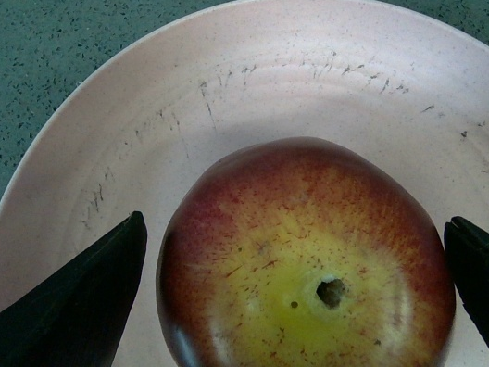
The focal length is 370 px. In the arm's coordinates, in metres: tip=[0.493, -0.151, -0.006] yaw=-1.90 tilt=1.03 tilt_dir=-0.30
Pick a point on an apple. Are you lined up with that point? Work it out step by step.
Apple: pixel (299, 259)
Going straight down, the gripper lands at: (291, 227)
Gap right in the image: about 0.000 m
Gap up in the image: about -0.014 m
Image right, in the arm's axes = (cos(yaw), sin(yaw)) = (cos(-1.90), sin(-1.90)) = (-0.323, -0.946)
Image up, in the arm's axes = (-sin(yaw), cos(yaw)) = (0.946, -0.323)
Move = gap right * image right + gap up * image up = 0.000 * (-0.323, -0.946) + (-0.014) * (0.946, -0.323) = (-0.013, 0.005) m
New position = tip + move = (0.493, -0.151) + (-0.013, 0.005) = (0.480, -0.146) m
Distance to move = sqrt((-0.013)^2 + 0.005^2) = 0.014 m
Lined up (within 0.02 m)? 0.014 < 0.02, so yes
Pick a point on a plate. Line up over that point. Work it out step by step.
Plate: pixel (373, 77)
Going straight down, the gripper lands at: (291, 227)
Gap right in the image: about 0.042 m
Gap up in the image: about 0.083 m
Image right, in the arm's axes = (cos(yaw), sin(yaw)) = (cos(-1.90), sin(-1.90)) = (-0.323, -0.946)
Image up, in the arm's axes = (-sin(yaw), cos(yaw)) = (0.946, -0.323)
Move = gap right * image right + gap up * image up = 0.042 * (-0.323, -0.946) + 0.083 * (0.946, -0.323) = (0.065, -0.067) m
New position = tip + move = (0.493, -0.151) + (0.065, -0.067) = (0.558, -0.218) m
Distance to move = sqrt(0.065^2 + (-0.067)^2) = 0.093 m
Lined up already (within 0.02 m)? 0.093 >= 0.02, so no
